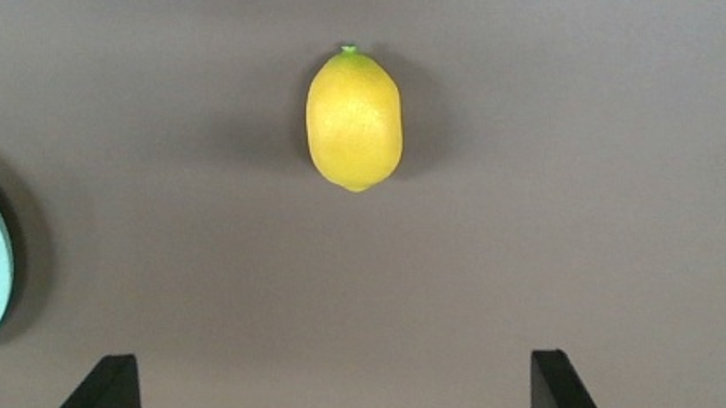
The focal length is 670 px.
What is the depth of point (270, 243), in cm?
48.6
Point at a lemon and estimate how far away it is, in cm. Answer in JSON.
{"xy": [355, 133], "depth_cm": 39.7}
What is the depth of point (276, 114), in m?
0.460
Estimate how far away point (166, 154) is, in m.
0.475
